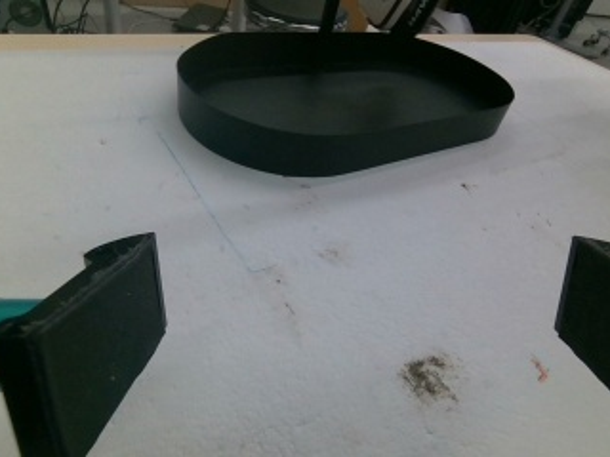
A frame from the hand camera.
**Question:** What's the depth of the point at (16, 286) in this frame, in inches? Number only.
**Answer:** 6.7

**Question:** How far is the point at (105, 200) from the point at (16, 286), in inches? Number only.
**Answer:** 2.4

**Question:** Depth-wise, the point at (471, 261) or the point at (555, 86): which comes first?
**Answer:** point at (471, 261)

